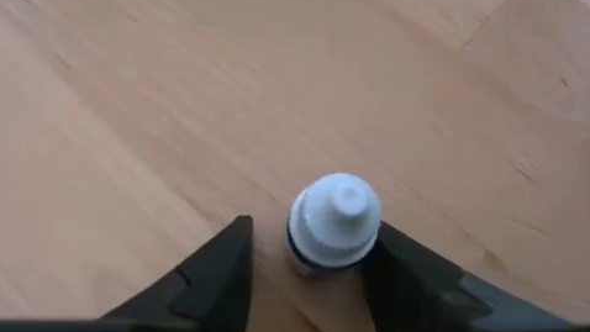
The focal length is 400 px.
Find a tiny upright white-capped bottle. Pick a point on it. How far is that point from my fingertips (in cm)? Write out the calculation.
Where the fingertips would meet: at (313, 234), depth ≈ 10.9 cm
Tiny upright white-capped bottle: at (336, 226), depth ≈ 7.3 cm
Forward = object depth - fingertip depth = 7.3 - 10.9 = -3.6 cm
Right of the fingertips ≈ 0.1 cm
Down from the fingertips ≈ -0.8 cm
Total distance = sqrt(forward^2 + right^2 + down^2) = sqrt((-3.6)^2 + 0.1^2 + (-0.8)^2) = 3.7 cm
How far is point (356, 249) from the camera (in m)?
0.078
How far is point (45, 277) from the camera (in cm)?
10.2
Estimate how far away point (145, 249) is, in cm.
10.4
